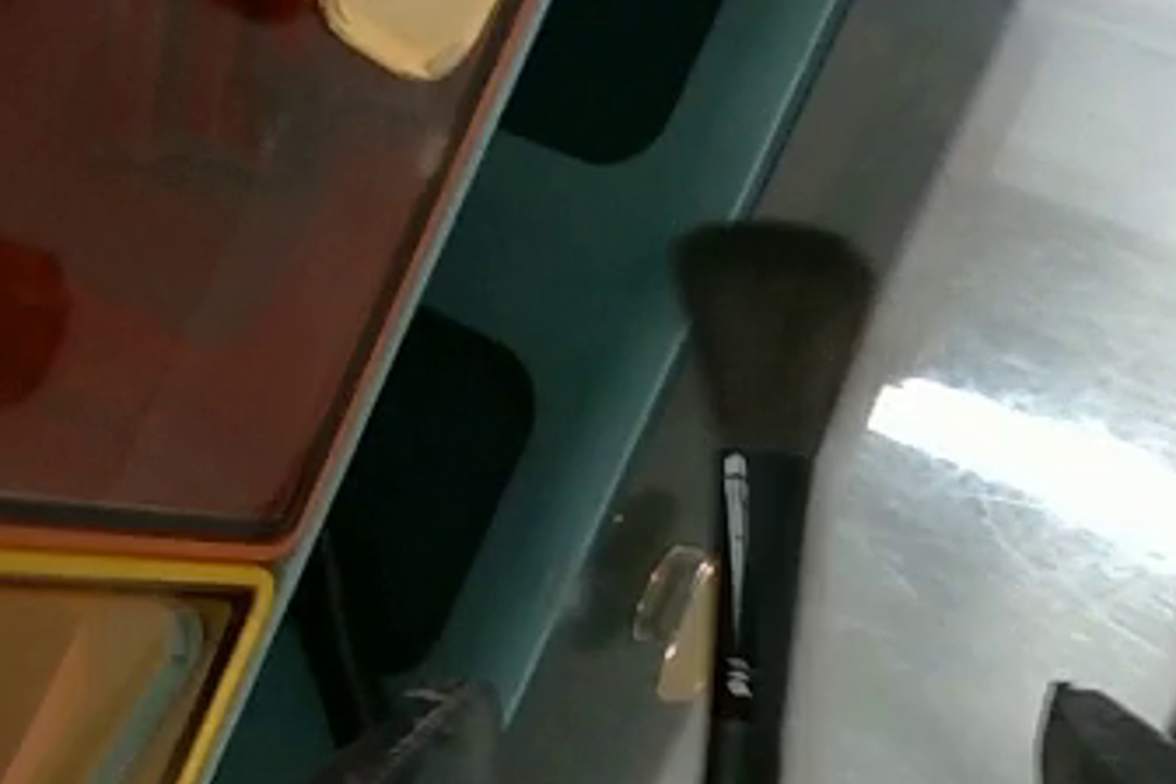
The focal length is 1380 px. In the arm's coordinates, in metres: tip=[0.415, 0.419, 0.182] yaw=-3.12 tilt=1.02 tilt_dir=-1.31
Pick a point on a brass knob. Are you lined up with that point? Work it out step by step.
Brass knob: pixel (673, 617)
Spot straight below the gripper: (1048, 700)
Error right in the image ~ -0.068 m
Error up in the image ~ 0.016 m
Image right, in the arm's axes = (cos(yaw), sin(yaw)) = (cos(-3.12), sin(-3.12)) = (-1.000, -0.022)
Image up, in the arm's axes = (-sin(yaw), cos(yaw)) = (0.022, -1.000)
Move = error right * image right + error up * image up = -0.068 * (-1.000, -0.022) + 0.016 * (0.022, -1.000) = (0.068, -0.015) m
Target = tip + move = (0.415, 0.419) + (0.068, -0.015) = (0.483, 0.404) m
Length of the move = sqrt(0.068**2 + (-0.015)**2) = 0.070 m
Lined up (within 0.02 m)? 0.070 >= 0.02, so no
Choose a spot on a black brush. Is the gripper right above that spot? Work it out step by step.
Black brush: pixel (771, 292)
Spot straight below the gripper: (1048, 700)
Error right in the image ~ -0.028 m
Error up in the image ~ 0.069 m
Image right, in the arm's axes = (cos(yaw), sin(yaw)) = (cos(-3.12), sin(-3.12)) = (-1.000, -0.022)
Image up, in the arm's axes = (-sin(yaw), cos(yaw)) = (0.022, -1.000)
Move = error right * image right + error up * image up = -0.028 * (-1.000, -0.022) + 0.069 * (0.022, -1.000) = (0.030, -0.068) m
Target = tip + move = (0.415, 0.419) + (0.030, -0.068) = (0.445, 0.351) m
Length of the move = sqrt(0.030**2 + (-0.068)**2) = 0.074 m
Lined up (within 0.02 m)? 0.074 >= 0.02, so no
